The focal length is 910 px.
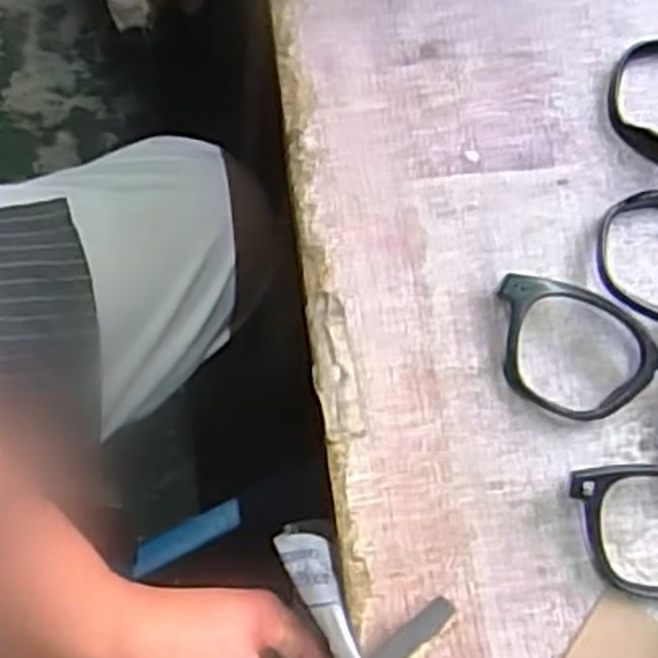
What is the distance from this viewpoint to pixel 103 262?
1.637 feet

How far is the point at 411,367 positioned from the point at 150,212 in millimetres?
229

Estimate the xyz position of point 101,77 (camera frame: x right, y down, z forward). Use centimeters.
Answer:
(-29.2, -32.2, 115.4)

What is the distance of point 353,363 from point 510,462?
7.1cm

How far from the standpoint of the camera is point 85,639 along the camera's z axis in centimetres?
30.9

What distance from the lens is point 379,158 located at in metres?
0.374

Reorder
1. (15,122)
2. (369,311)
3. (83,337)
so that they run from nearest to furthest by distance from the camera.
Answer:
(369,311) → (83,337) → (15,122)

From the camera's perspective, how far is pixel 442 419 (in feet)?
1.151

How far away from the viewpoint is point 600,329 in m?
0.368

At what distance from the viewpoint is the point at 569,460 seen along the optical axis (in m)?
0.353

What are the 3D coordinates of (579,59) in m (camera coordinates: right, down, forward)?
(0.106, -0.115, 0.397)

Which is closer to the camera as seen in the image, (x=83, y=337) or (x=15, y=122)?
(x=83, y=337)

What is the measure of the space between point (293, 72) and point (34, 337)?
201 millimetres

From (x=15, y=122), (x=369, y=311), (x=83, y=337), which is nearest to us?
(x=369, y=311)

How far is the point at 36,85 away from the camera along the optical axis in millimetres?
1141

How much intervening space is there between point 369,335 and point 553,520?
98 mm

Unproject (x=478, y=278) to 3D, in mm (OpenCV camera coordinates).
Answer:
(59, -20, 366)

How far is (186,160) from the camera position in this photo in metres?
0.564

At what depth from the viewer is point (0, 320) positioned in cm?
46.1

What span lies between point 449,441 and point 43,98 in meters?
0.950

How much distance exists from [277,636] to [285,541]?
1.47 inches

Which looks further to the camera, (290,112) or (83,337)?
(83,337)

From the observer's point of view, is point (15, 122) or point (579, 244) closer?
point (579, 244)
